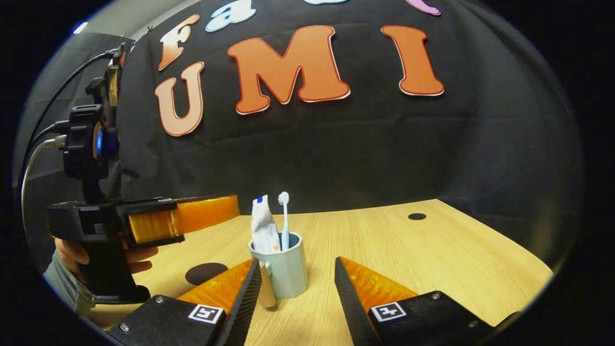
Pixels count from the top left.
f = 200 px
Query: How far is the spot at pixel (301, 114) from where the picture was taken?
(A) 14.5 in
(B) 20.8 in
(C) 29.9 in
Result: B
Query: What is the distance between the camera and the spot at pixel (400, 176)?
(A) 46.3 in
(B) 14.6 in
(C) 31.5 in
(D) 21.4 in
Result: D
Query: So how far away from us is the spot at pixel (332, 122) in this picture?
(A) 45.4 in
(B) 67.3 in
(C) 30.6 in
(D) 20.7 in
Result: D
Query: How far does the spot at pixel (251, 129) lie from the point of view of this shot?
(A) 40.3 in
(B) 73.4 in
(C) 22.2 in
Result: C
Query: What depth does the camera see the spot at pixel (209, 148) at?
(A) 16.4 in
(B) 23.7 in
Result: B
